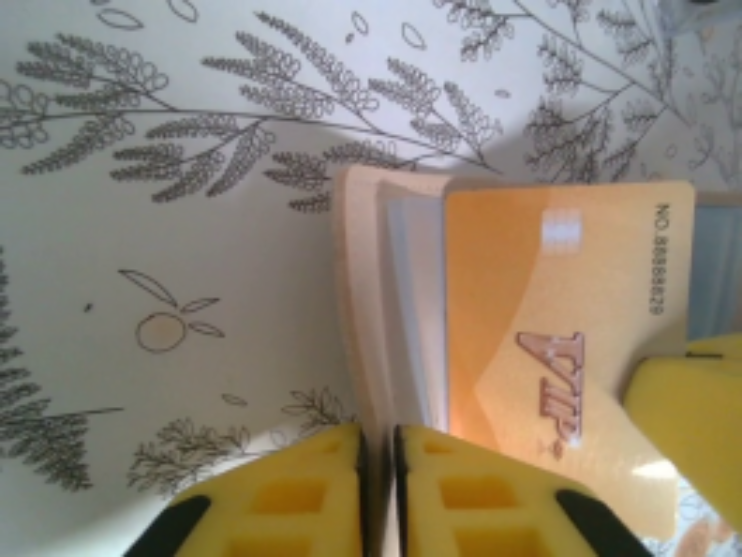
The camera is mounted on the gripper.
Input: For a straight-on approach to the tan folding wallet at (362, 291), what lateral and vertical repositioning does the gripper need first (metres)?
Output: Left 0.005 meters and up 0.027 meters
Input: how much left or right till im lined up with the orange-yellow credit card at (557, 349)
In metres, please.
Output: Right 0.041 meters
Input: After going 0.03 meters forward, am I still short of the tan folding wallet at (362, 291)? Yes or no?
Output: No
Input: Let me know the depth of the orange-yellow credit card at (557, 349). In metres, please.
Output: 0.106 meters
